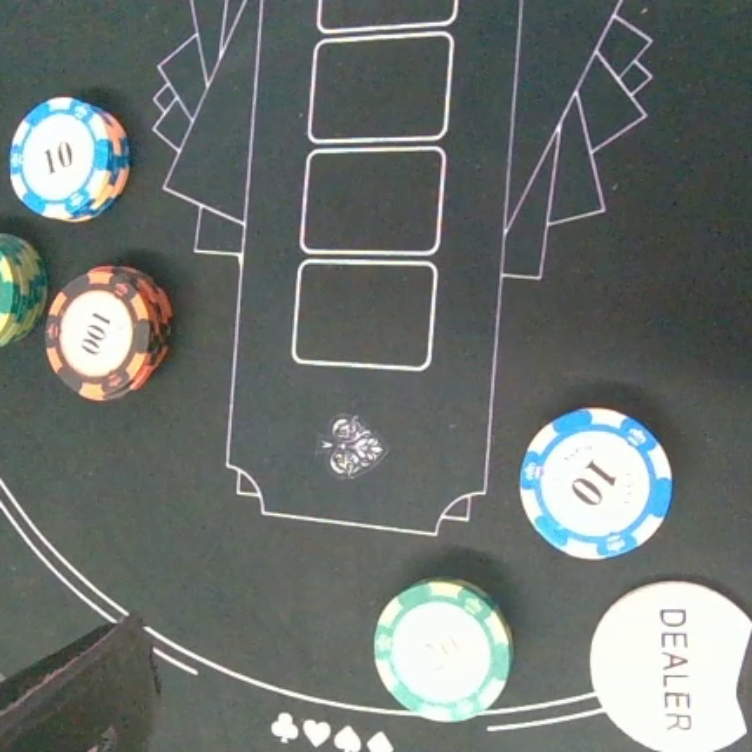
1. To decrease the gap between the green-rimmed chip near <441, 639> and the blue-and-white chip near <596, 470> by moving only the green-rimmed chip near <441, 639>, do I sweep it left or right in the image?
right
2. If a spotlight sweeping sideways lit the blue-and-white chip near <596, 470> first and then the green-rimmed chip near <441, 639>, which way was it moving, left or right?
left
